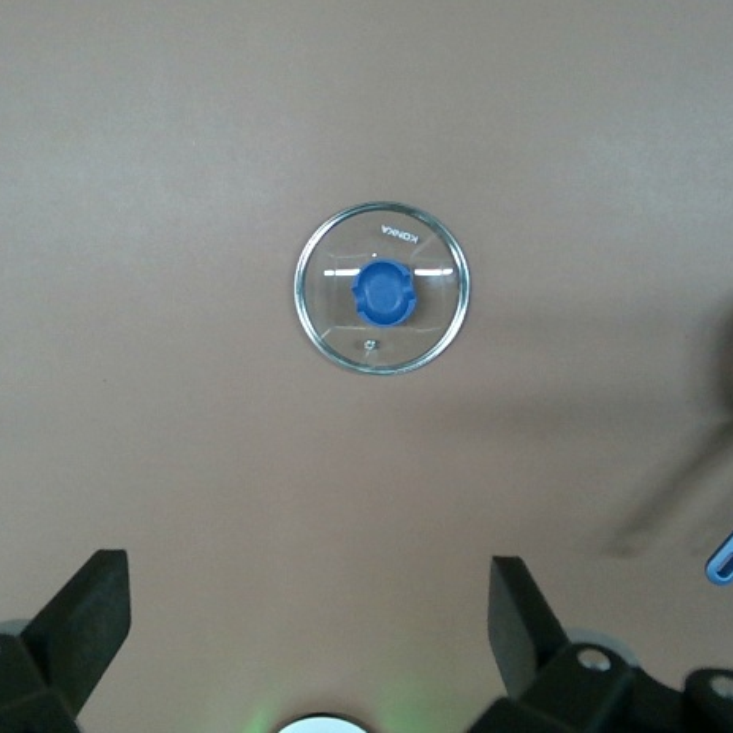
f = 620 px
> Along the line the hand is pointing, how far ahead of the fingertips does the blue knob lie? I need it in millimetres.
Approx. 404 mm
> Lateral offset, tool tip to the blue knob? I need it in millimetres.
Right 42 mm
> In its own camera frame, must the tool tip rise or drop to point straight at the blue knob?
Up
